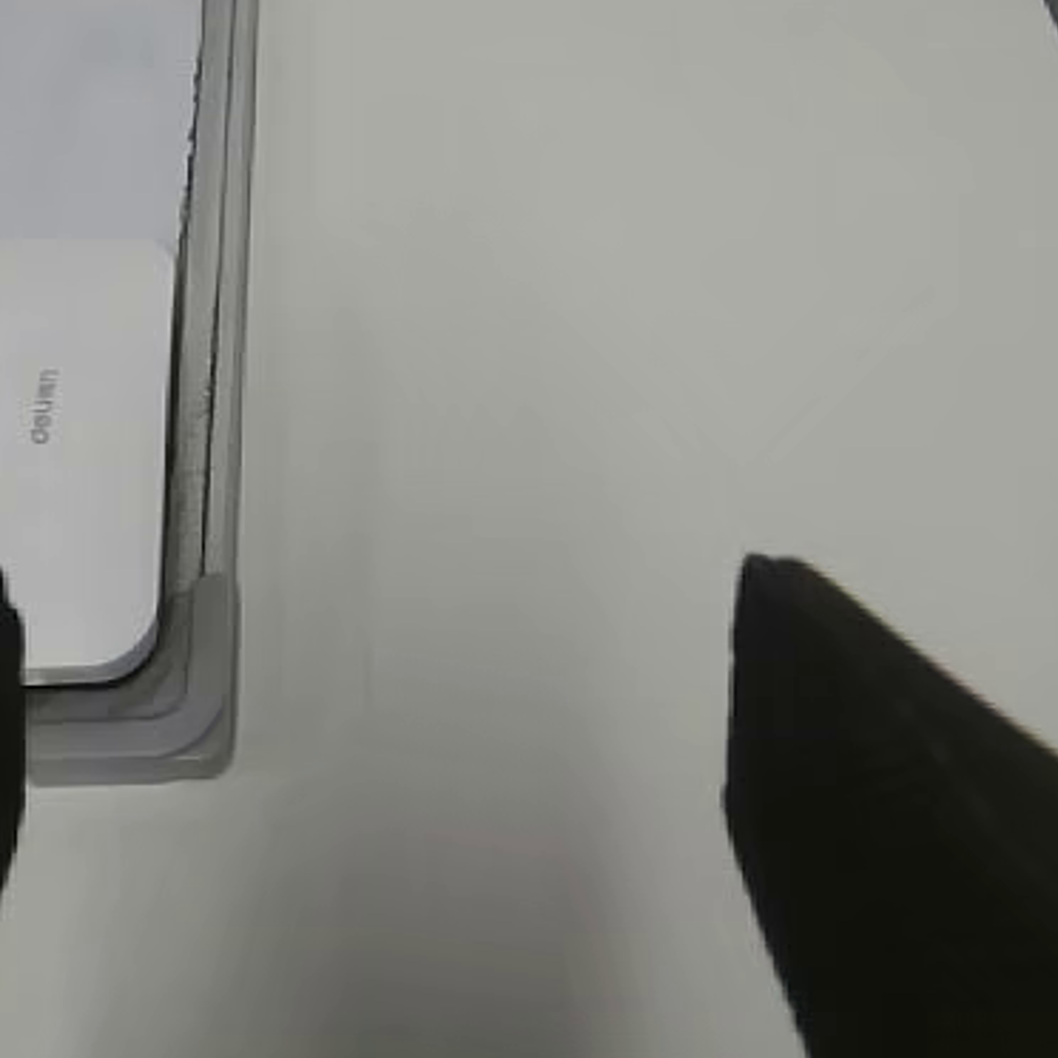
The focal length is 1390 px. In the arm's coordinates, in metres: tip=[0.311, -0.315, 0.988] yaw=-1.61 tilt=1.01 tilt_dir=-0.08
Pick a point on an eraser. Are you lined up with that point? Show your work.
Eraser: pixel (44, 450)
Going straight down, the gripper lands at: (291, 1050)
Gap right in the picture ≈ -0.065 m
Gap up in the picture ≈ 0.131 m
Picture right, in the arm's axes = (cos(yaw), sin(yaw)) = (cos(-1.61), sin(-1.61)) = (-0.039, -0.999)
Picture up, in the arm's axes = (-sin(yaw), cos(yaw)) = (0.999, -0.039)
Move = gap right × picture right + gap up × picture up = -0.065 × (-0.039, -0.999) + 0.131 × (0.999, -0.039) = (0.133, 0.060) m
New position = tip + move = (0.311, -0.315) + (0.133, 0.060) = (0.444, -0.255) m
Distance to move = √(0.133² + 0.060²) = 0.146 m
Lined up (within 0.02 m)? 0.146 ≥ 0.02, so no
